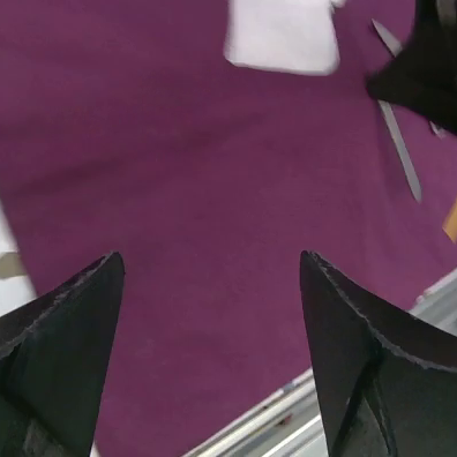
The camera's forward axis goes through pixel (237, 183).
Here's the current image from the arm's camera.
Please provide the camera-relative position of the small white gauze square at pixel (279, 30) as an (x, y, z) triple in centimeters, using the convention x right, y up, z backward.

(2.6, 9.3, -27.4)

